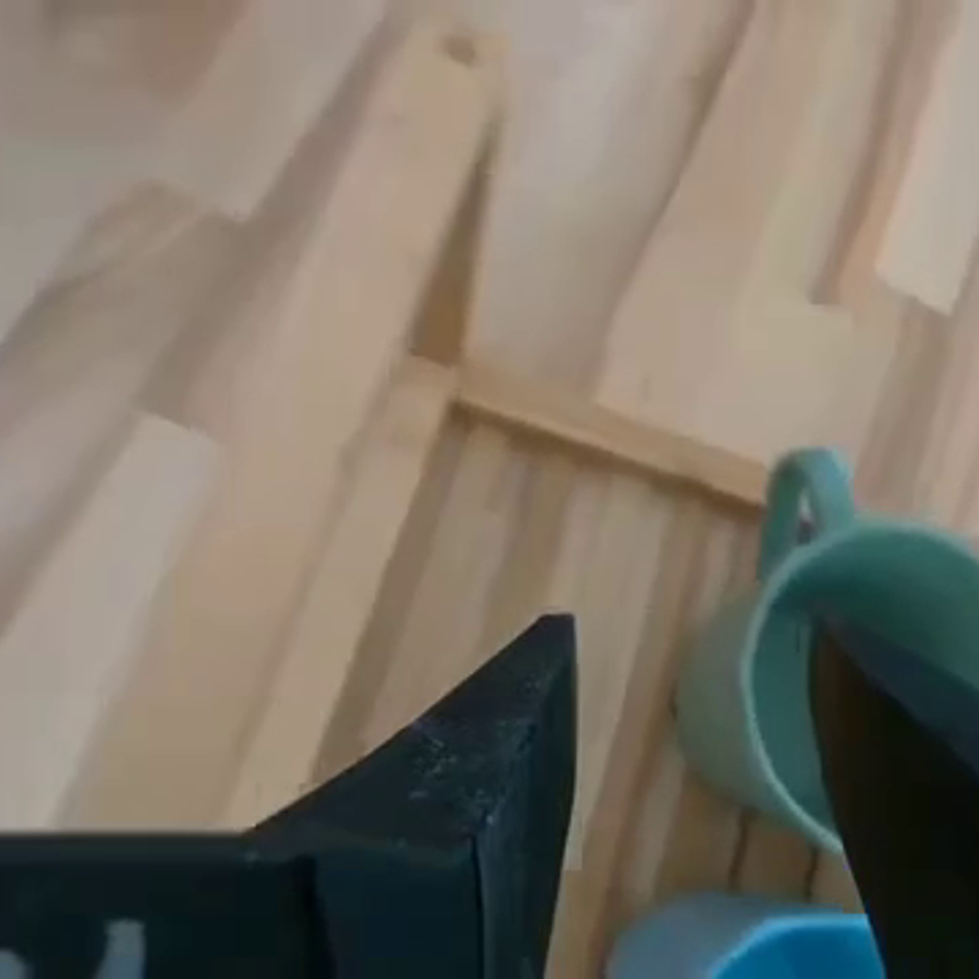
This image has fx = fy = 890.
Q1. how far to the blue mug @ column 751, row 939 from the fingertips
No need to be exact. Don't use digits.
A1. sixteen centimetres

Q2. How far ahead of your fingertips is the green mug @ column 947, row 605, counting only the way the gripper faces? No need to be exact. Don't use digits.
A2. thirteen centimetres

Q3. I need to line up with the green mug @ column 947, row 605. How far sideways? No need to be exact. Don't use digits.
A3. right: nine centimetres

